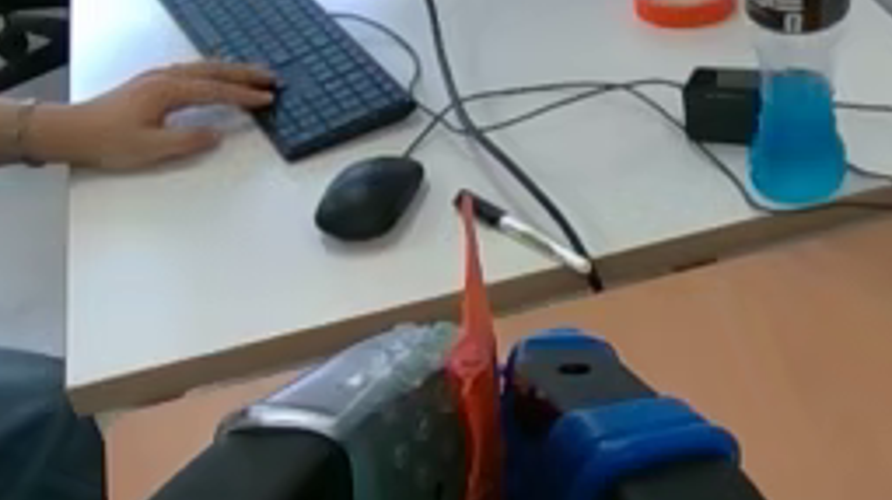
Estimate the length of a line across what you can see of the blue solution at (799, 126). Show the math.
Real size ~ 9.3 cm
Edge pixels: (799, 71), (799, 204)
Size in the image = 204 - 71 = 133 px
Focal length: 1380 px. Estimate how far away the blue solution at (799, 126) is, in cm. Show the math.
Depth = focal length * real size / size in the image = 1380 * 9.3 / 133 = 96.5 cm
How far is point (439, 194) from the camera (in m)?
1.020
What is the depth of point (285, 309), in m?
0.927
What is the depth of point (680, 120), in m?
1.071
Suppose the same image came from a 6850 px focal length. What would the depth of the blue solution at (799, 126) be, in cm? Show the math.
Depth = focal length * real size / size in the image = 6850 * 9.3 / 133 = 479.0 cm
